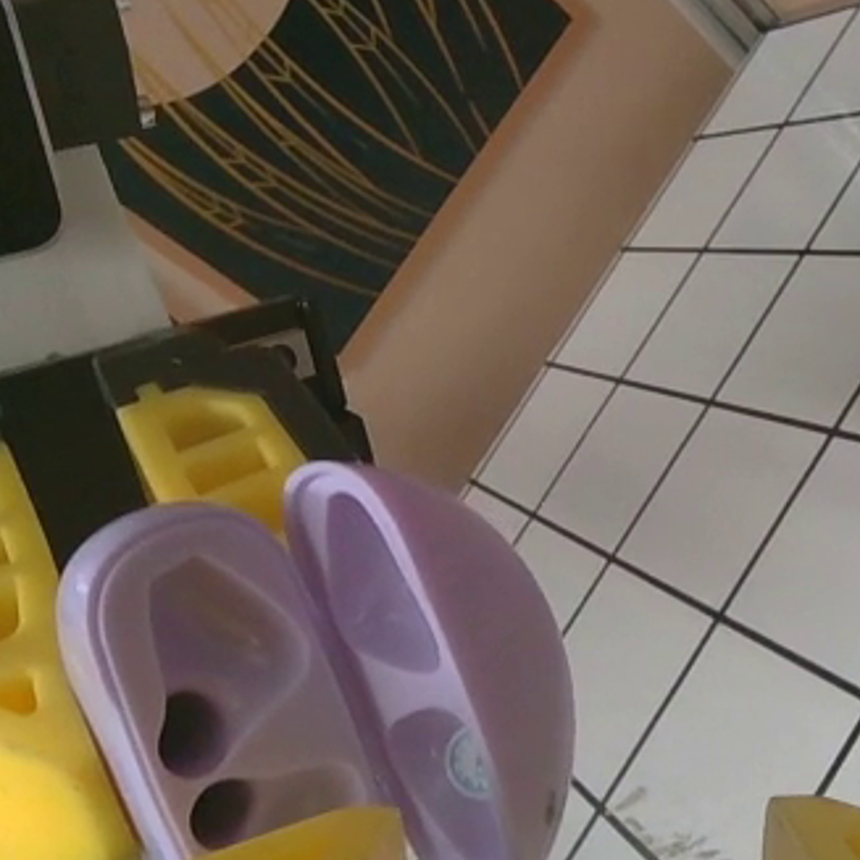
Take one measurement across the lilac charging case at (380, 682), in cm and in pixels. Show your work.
True size ≈ 4.9 cm
Opposite edges: (61, 637), (571, 709)
Size in the image = sqrt((571 - 61)^2 + (709 - 637)^2) = 515 px
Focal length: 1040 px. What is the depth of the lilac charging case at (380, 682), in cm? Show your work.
Distance = focal length * true size / size in the image = 1040 * 4.9 / 515 = 9.9 cm
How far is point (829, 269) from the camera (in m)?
0.551
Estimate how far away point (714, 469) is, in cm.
53.4
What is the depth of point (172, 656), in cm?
9.8
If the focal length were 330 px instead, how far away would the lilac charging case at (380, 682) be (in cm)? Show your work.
Distance = focal length * true size / size in the image = 330 * 4.9 / 515 = 3.1 cm
